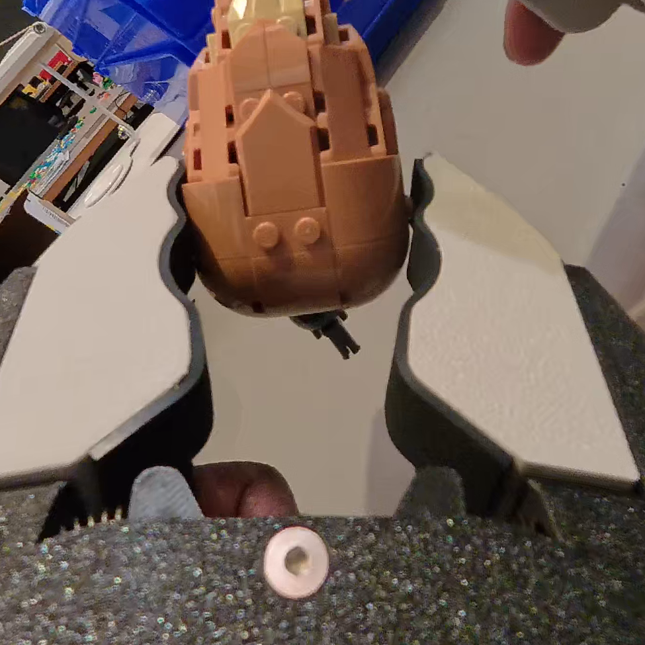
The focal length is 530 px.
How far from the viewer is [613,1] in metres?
0.12

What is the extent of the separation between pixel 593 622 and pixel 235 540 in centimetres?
3.2

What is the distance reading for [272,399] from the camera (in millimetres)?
235

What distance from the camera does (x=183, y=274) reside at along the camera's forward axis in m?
0.10

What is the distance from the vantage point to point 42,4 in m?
0.34

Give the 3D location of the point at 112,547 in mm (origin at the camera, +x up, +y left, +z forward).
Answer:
(-20, 20, 56)

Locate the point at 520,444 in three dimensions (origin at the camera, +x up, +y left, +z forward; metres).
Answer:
(-0.013, -0.024, 0.070)

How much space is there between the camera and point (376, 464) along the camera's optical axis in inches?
7.34

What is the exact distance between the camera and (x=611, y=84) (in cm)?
18.9

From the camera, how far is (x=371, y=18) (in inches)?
11.25

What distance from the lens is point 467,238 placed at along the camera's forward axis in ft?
0.32

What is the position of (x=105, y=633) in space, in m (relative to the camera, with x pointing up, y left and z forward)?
(-0.025, 0.019, 0.052)

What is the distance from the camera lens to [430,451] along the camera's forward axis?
0.08 metres
